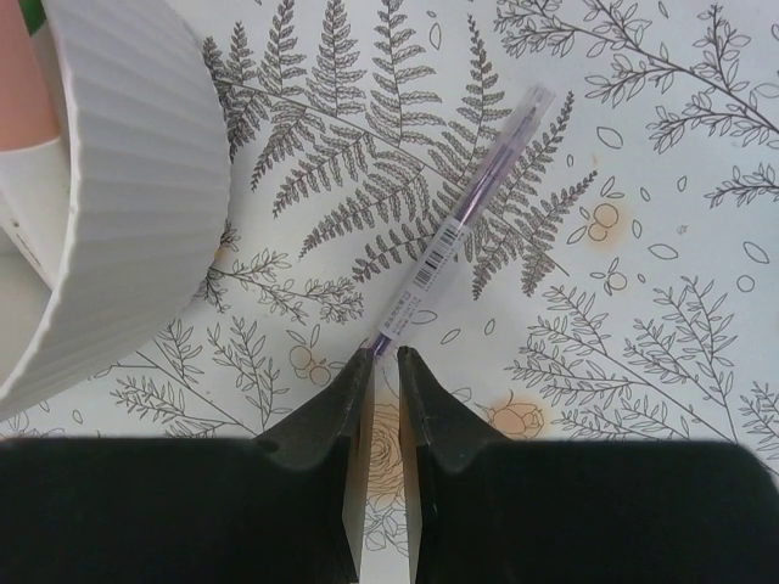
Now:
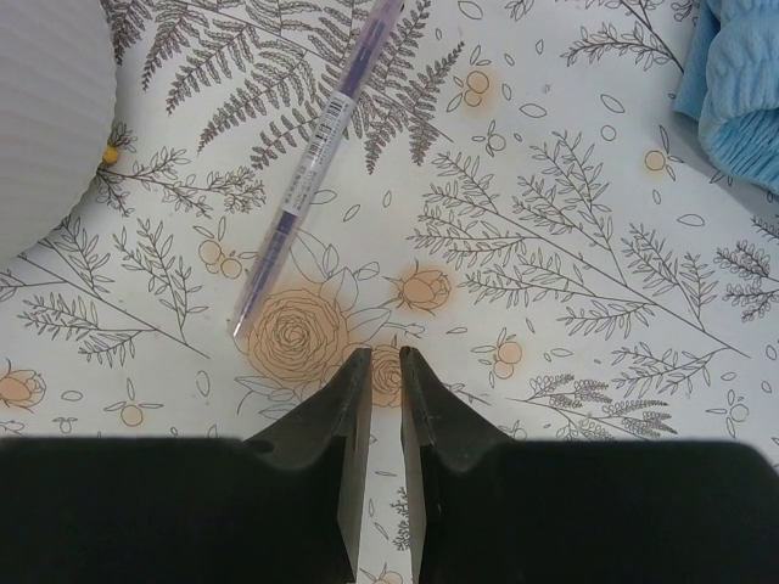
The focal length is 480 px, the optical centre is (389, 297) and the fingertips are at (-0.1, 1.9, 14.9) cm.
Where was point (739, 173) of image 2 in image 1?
out of view
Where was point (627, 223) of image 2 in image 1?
[750, 380]
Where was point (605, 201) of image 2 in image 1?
[729, 355]
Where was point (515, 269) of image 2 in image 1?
[616, 413]
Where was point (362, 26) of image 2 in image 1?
[488, 146]
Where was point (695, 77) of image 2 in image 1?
out of view
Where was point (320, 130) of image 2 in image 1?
[431, 257]
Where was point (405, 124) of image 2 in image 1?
[520, 252]
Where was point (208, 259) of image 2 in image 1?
[298, 364]
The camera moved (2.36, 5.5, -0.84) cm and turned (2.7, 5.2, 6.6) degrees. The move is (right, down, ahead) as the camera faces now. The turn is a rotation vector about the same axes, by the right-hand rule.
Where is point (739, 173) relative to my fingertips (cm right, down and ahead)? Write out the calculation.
Match in image 1: out of view, so can't triangulate
Estimated depth ≈ 17.8 cm
Right of the camera ≈ 13.2 cm
Down from the camera ≈ -4.7 cm
Offset = (right, down, depth) − fingertips = (13.2, -4.7, 17.8) − (-0.1, 1.9, 14.9) = (13.3, -6.6, 2.9) cm
Would closing now pinch that exact spot? no
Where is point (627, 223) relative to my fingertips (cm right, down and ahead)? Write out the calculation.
Match in image 1: (750, 380)
Lens distortion: small
Without the rotation = (750, 380) rotated by (-2.7, -5.2, -6.6) degrees = (696, 360)
Shift in y = 360 − 223 = 137 px
Pixels from centre = 360 − 297 = 63 px
Depth = (focal length × move down − pixels from centre × move ahead) / shift = (480 × 5.5 − 63 × (-0.84)) / 137 = (2640 − (-52.92)) / 137 = 2692.92 / 137 = 19.7 cm
Right of the camera = (x − centre x) × depth / focal length = (627 − 389) × 19.7 / 480 = 9.8 cm
Down from the camera = (y − centre y) × depth / focal length = (223 − 297) × 19.7 / 480 = -3.0 cm
Offset = (right, down, depth) − fingertips = (9.8, -3.0, 19.7) − (-0.1, 1.9, 14.9) = (9.9, -4.9, 4.8) cm
Would closing now pinch that exact spot? no
